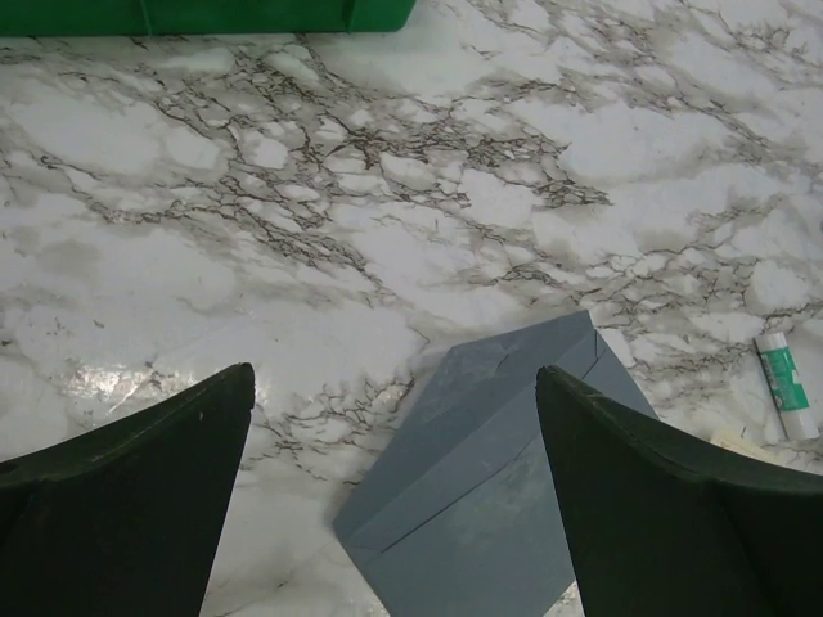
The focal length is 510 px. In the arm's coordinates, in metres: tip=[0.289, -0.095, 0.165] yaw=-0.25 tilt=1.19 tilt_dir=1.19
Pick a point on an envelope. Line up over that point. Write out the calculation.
Envelope: pixel (450, 527)
Spot straight below the gripper: (321, 421)
Error right in the picture ≈ 0.077 m
Error up in the picture ≈ -0.059 m
Picture right, in the arm's axes = (cos(yaw), sin(yaw)) = (cos(-0.25), sin(-0.25)) = (0.969, -0.247)
Picture up, in the arm's axes = (-sin(yaw), cos(yaw)) = (0.247, 0.969)
Move = error right × picture right + error up × picture up = 0.077 × (0.969, -0.247) + (-0.059) × (0.247, 0.969) = (0.060, -0.076) m
Goal = tip + move = (0.289, -0.095) + (0.060, -0.076) = (0.349, -0.171) m
Length of the move = √(0.060² + (-0.076)²) = 0.097 m
Lined up to begin with (within 0.02 m)? 0.097 ≥ 0.02, so no
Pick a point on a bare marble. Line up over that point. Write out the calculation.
Bare marble: pixel (327, 208)
Spot straight below the gripper: (321, 421)
Error right in the picture ≈ -0.004 m
Error up in the picture ≈ 0.131 m
Picture right, in the arm's axes = (cos(yaw), sin(yaw)) = (cos(-0.25), sin(-0.25)) = (0.969, -0.247)
Picture up, in the arm's axes = (-sin(yaw), cos(yaw)) = (0.247, 0.969)
Move = error right × picture right + error up × picture up = -0.004 × (0.969, -0.247) + 0.131 × (0.247, 0.969) = (0.028, 0.128) m
Goal = tip + move = (0.289, -0.095) + (0.028, 0.128) = (0.317, 0.033) m
Length of the move = √(0.028² + 0.128²) = 0.131 m
Lined up to begin with (within 0.02 m)? 0.131 ≥ 0.02, so no
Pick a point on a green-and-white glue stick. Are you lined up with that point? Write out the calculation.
Green-and-white glue stick: pixel (799, 420)
Spot straight below the gripper: (321, 421)
Error right in the picture ≈ 0.354 m
Error up in the picture ≈ 0.006 m
Picture right, in the arm's axes = (cos(yaw), sin(yaw)) = (cos(-0.25), sin(-0.25)) = (0.969, -0.247)
Picture up, in the arm's axes = (-sin(yaw), cos(yaw)) = (0.247, 0.969)
Move = error right × picture right + error up × picture up = 0.354 × (0.969, -0.247) + 0.006 × (0.247, 0.969) = (0.345, -0.082) m
Goal = tip + move = (0.289, -0.095) + (0.345, -0.082) = (0.634, -0.177) m
Length of the move = √(0.345² + (-0.082)²) = 0.355 m
Lined up (within 0.02 m)? 0.355 ≥ 0.02, so no
